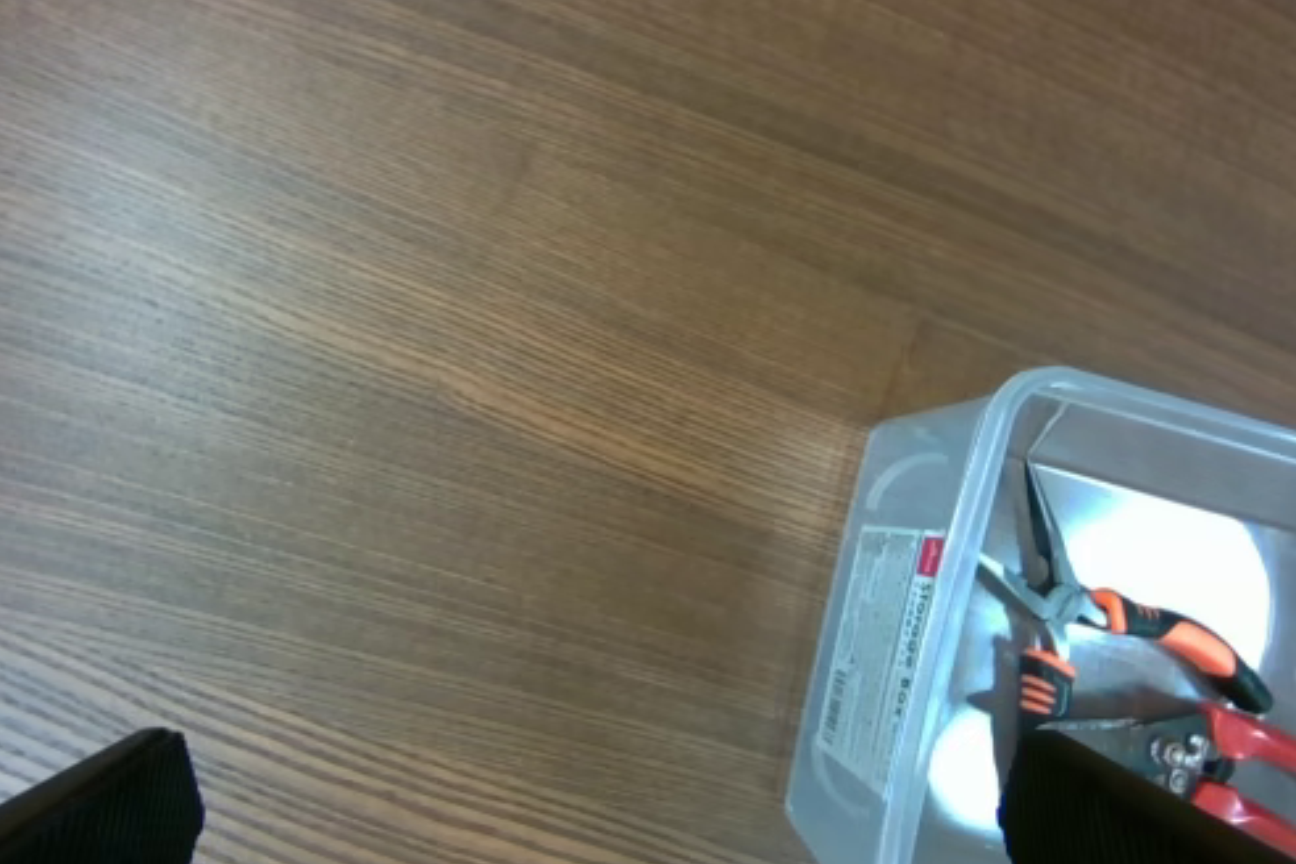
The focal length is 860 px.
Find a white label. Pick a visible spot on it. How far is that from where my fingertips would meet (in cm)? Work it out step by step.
Where the fingertips would meet: at (599, 772), depth ≈ 9.5 cm
White label: at (896, 562), depth ≈ 27.5 cm
Forward = object depth - fingertip depth = 27.5 - 9.5 = 18.0 cm
Right of the fingertips ≈ 9.4 cm
Down from the fingertips ≈ -0.4 cm
Straight-line distance = √(forward² + right² + down²) = √(18.0² + 9.4² + (-0.4)²) = 20.3 cm
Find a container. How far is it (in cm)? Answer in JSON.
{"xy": [1257, 528], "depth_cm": 36.6}
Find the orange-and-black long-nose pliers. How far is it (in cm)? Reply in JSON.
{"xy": [1060, 599], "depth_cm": 33.4}
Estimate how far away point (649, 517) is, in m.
0.321
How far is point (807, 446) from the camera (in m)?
0.332
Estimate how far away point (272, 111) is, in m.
0.298
